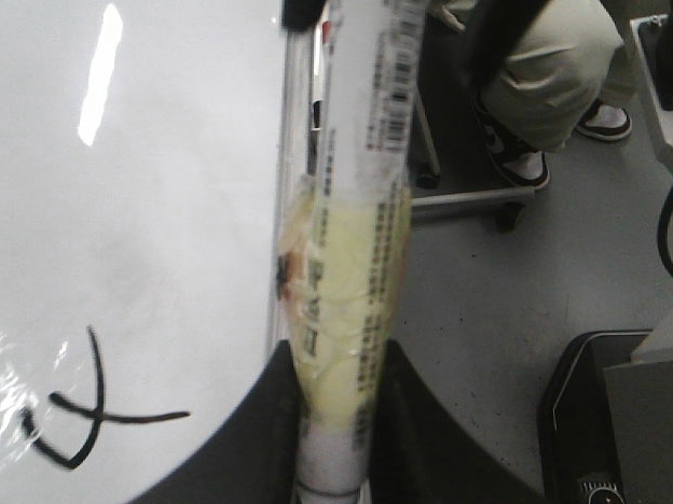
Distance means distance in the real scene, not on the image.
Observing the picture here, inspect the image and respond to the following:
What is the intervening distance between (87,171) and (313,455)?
194 mm

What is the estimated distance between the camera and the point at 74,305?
0.733 feet

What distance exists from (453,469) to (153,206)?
0.22 metres

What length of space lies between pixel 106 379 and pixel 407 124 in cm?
18.7

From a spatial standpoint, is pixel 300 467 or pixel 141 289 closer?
pixel 300 467

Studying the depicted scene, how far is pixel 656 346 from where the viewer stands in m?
0.79

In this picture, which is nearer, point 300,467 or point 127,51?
point 300,467

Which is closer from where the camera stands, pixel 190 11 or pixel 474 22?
pixel 474 22

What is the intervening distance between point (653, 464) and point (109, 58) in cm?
75.9

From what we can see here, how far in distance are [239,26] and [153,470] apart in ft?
0.83

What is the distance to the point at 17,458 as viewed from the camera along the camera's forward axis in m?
0.20

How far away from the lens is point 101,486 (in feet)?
0.69

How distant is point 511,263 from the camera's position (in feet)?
3.71

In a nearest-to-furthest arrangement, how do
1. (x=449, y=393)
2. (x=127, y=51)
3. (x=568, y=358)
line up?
(x=127, y=51) → (x=568, y=358) → (x=449, y=393)

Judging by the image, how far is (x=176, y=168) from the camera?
0.886ft

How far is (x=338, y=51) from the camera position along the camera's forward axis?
0.269 ft

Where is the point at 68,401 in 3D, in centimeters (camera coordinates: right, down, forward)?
(-10.4, 5.8, 21.2)

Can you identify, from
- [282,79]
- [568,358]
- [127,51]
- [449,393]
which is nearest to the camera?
[127,51]

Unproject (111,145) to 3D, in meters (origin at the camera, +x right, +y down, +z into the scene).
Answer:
(-0.107, -0.051, 0.253)

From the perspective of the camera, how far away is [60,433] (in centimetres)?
20.8

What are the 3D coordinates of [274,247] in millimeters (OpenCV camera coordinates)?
(-34, -3, 293)

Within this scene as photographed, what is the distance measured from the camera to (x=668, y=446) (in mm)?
656

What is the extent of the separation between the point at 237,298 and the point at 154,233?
0.05 metres
